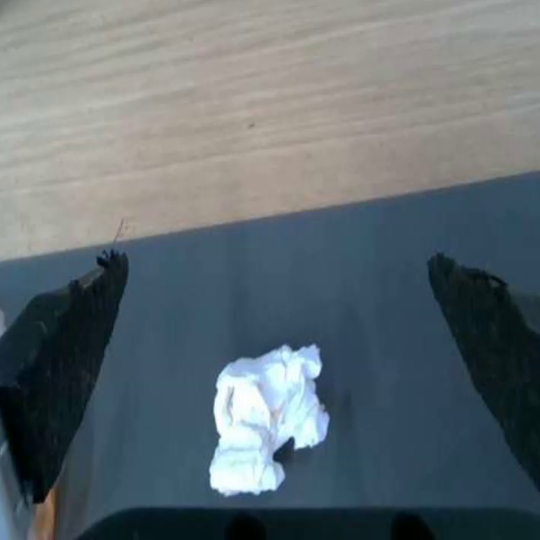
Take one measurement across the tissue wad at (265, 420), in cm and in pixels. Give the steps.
Physical size ≈ 4.8 cm
Edges: (215, 422), (329, 419)
Apparent size = √((329 - 215)² + (422 - 419)²) = 114 px
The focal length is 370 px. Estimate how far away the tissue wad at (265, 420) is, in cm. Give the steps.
Distance from the camera = focal length · physical size / apparent size = 370 · 4.8 / 114 = 15.6 cm
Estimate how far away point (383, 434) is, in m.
0.166
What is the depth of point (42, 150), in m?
0.237
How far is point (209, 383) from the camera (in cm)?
17.7
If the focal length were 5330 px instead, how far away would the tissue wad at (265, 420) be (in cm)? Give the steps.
Distance from the camera = focal length · physical size / apparent size = 5330 · 4.8 / 114 = 224.4 cm
